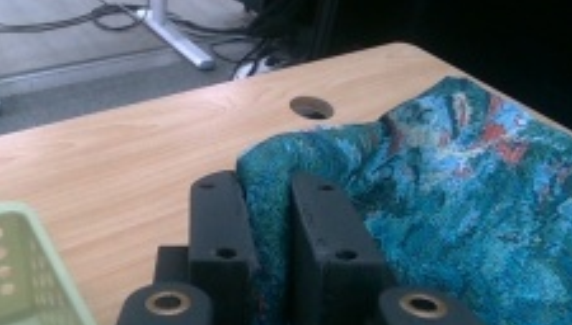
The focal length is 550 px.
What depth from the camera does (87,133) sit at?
0.511 meters

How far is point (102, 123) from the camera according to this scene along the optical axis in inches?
20.79

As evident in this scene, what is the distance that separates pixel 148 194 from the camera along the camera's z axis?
0.456 metres

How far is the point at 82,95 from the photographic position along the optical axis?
1.719 meters

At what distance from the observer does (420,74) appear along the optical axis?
0.732m

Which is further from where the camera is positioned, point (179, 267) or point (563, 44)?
point (563, 44)

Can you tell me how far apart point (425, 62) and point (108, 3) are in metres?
1.852

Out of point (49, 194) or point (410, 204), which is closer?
point (410, 204)

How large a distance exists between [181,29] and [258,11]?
1.204ft

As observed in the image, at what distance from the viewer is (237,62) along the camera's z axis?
80.87 inches

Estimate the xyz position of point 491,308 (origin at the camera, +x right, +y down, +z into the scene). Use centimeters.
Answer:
(5.0, 3.6, 14.1)

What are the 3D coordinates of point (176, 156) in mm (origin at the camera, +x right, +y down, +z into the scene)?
(-102, -6, 507)

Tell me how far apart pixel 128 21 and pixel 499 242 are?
225.7cm

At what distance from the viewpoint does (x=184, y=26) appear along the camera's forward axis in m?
2.249

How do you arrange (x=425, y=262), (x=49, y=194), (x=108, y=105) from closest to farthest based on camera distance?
(x=425, y=262), (x=49, y=194), (x=108, y=105)

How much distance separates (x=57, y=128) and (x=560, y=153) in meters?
0.446

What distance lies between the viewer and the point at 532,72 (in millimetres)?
1363
